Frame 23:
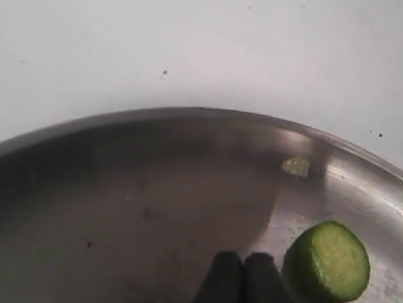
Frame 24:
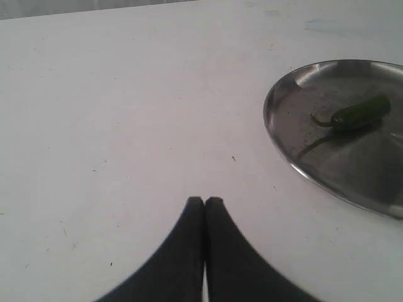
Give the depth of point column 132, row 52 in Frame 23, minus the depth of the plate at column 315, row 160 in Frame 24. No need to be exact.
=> -0.15 m
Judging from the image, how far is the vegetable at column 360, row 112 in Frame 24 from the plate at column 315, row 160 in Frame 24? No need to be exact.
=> 0.08 m
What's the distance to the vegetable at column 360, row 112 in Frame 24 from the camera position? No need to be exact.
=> 0.33 m
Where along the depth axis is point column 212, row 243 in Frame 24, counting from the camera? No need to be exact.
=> 0.08 m
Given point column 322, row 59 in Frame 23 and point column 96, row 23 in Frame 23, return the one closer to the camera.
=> Point column 96, row 23 in Frame 23
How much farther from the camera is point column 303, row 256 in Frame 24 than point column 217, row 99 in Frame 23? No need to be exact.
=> 0.07 m
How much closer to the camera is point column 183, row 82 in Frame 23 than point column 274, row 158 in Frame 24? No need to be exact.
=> 0.15 m
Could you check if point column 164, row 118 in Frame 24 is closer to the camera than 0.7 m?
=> Yes
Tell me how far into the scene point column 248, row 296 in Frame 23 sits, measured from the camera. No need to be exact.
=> 0.09 m
